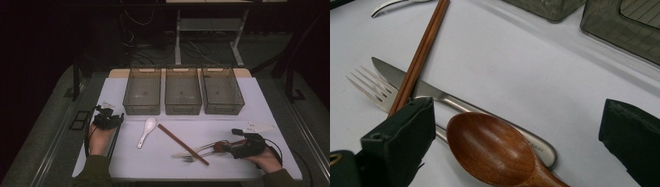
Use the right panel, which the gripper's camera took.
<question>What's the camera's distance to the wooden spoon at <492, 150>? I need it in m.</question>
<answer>It's about 0.122 m away.</answer>
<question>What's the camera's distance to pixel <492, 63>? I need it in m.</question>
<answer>It's about 0.196 m away.</answer>
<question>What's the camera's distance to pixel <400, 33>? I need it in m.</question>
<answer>It's about 0.263 m away.</answer>
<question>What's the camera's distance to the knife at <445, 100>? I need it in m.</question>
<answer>It's about 0.170 m away.</answer>
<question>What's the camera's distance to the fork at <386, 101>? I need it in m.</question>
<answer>It's about 0.183 m away.</answer>
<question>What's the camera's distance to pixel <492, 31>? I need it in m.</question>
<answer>It's about 0.229 m away.</answer>
